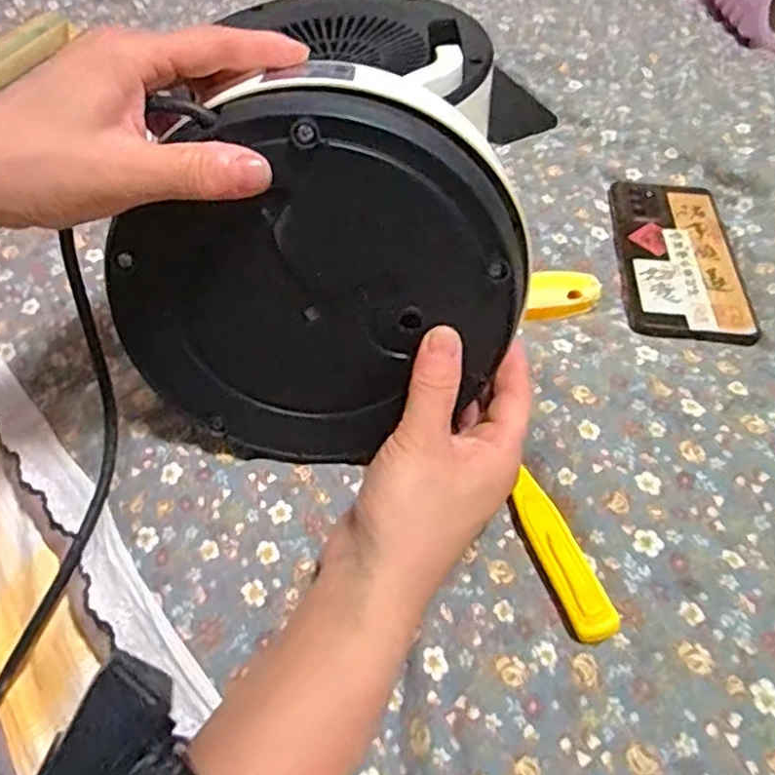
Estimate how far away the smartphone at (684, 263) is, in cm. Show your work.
Opposite edges: (684, 186), (684, 339)
True size across the line of sight ≈ 10.8 cm
Size in the image = 339 − 186 = 153 px
Focal length ≈ 680 px
Depth = focal length × true size ÷ size in the image = 680 × 10.8 ÷ 153 = 48.0 cm
